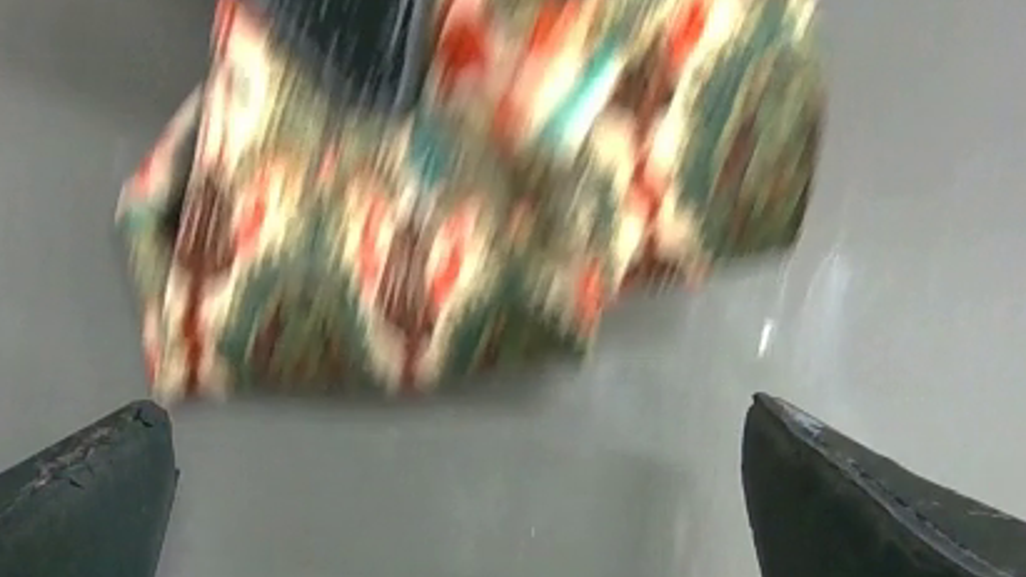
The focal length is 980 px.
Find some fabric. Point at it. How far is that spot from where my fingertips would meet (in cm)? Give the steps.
Where the fingertips would meet: at (453, 424), depth ~ 14.9 cm
Fabric: at (610, 136), depth ~ 13.6 cm
Forward = object depth - fingertip depth = 13.6 - 14.9 = -1.3 cm
Right of the fingertips ~ 2.2 cm
Down from the fingertips ~ -4.2 cm
Distance = sqrt(forward**2 + right**2 + down**2) = sqrt((-1.3)**2 + 2.2**2 + (-4.2)**2) = 4.9 cm
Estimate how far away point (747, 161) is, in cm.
13.7
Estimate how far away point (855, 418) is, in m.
0.178
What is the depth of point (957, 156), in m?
0.185
